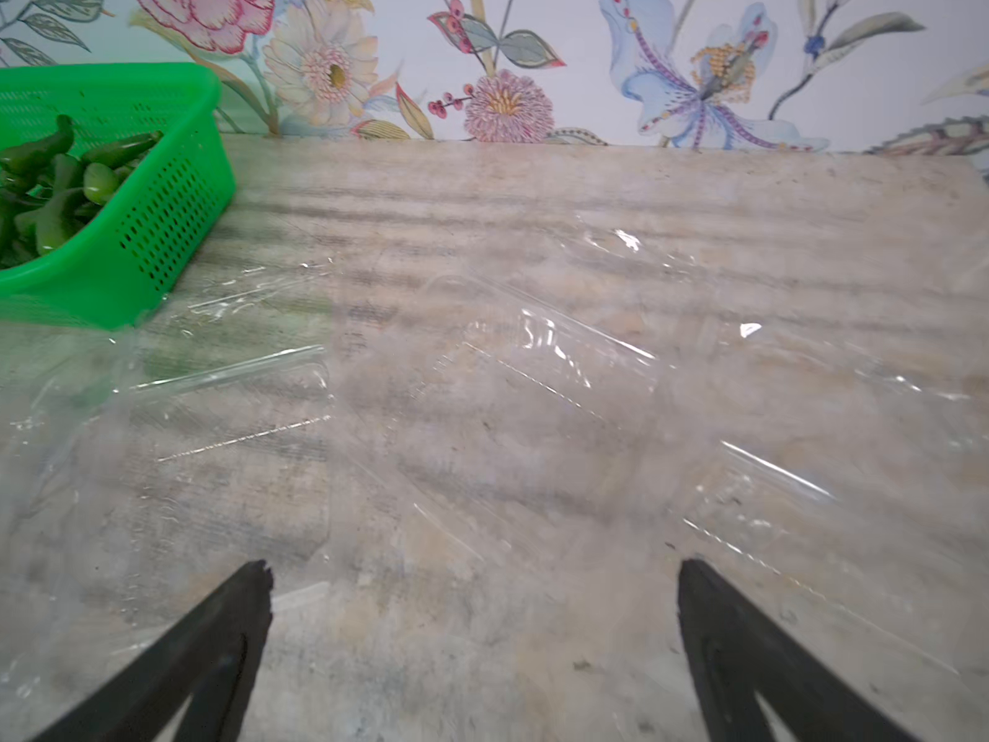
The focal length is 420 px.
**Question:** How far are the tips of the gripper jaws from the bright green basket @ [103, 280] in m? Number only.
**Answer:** 0.363

